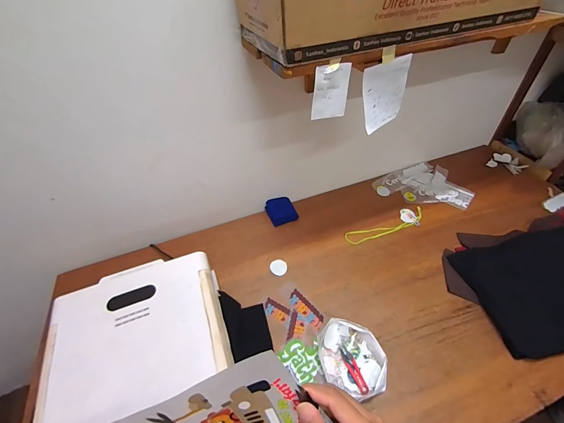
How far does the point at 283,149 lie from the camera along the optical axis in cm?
106.8

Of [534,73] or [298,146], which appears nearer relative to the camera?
[298,146]

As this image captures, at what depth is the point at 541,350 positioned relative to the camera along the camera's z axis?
74.7 centimetres

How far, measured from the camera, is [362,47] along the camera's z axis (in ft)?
1.76

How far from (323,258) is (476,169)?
35.82 inches

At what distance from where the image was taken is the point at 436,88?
1095mm

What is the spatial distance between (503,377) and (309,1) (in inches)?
38.24

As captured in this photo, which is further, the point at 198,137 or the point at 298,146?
the point at 298,146

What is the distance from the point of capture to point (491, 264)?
87.2 cm

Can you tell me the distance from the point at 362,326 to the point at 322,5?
0.77 m

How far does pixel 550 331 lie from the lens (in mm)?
746

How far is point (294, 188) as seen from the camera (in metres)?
1.18

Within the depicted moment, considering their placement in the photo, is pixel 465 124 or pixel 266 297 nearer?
pixel 266 297

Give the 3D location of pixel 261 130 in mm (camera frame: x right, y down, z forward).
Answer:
(-74, -293, 1007)

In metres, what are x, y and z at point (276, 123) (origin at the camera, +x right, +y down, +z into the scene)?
(-0.021, -0.319, 1.004)

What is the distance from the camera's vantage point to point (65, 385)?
597 millimetres

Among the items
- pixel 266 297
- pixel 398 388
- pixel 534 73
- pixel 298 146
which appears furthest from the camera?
pixel 534 73

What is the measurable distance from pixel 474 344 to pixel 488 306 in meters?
0.13

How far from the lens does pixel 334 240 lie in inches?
41.80

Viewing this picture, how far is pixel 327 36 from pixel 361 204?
0.79 metres

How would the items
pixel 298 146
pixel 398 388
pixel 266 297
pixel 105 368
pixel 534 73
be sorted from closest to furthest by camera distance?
pixel 105 368 < pixel 398 388 < pixel 266 297 < pixel 298 146 < pixel 534 73

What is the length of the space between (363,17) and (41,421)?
39.03 inches

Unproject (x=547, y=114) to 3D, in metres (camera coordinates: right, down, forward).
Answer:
(1.209, -0.443, 1.264)
